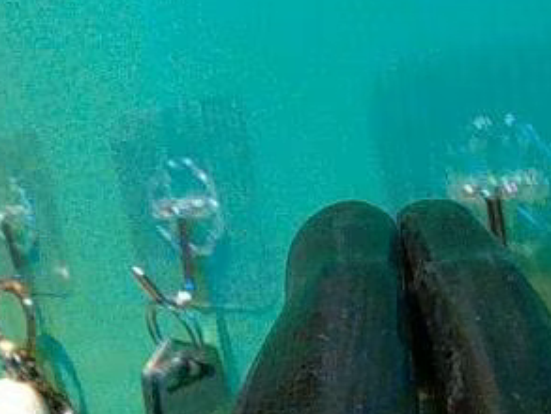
Relative to the camera, the spot at pixel (365, 290) sits at a depth of 0.074 metres.
The estimated distance from the spot at pixel (31, 206) to the spot at pixel (40, 360) is 0.057 metres.
The nearer to the camera, of the spot at pixel (31, 206) and the spot at pixel (540, 83), is the spot at pixel (540, 83).
In camera coordinates, the spot at pixel (448, 213) has a depth of 0.097 metres.
